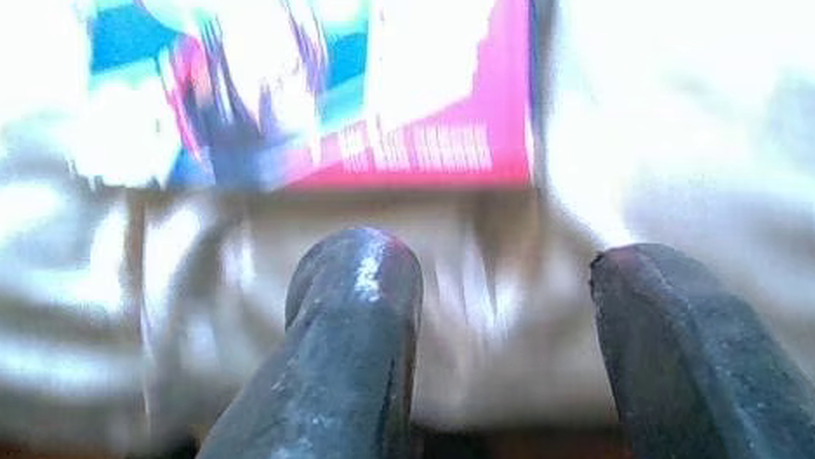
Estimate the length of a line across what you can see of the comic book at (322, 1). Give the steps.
Actual size: about 15.9 cm
Edges: (89, 1), (529, 1)
Size in pixels = 529 - 89 = 440 px
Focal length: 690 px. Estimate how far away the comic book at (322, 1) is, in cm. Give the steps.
Depth = focal length * actual size / size in pixels = 690 * 15.9 / 440 = 24.9 cm
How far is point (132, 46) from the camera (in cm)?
24.3
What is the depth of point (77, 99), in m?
0.249
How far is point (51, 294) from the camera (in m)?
0.258
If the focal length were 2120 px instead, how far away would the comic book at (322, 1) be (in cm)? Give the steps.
Depth = focal length * actual size / size in pixels = 2120 * 15.9 / 440 = 76.6 cm
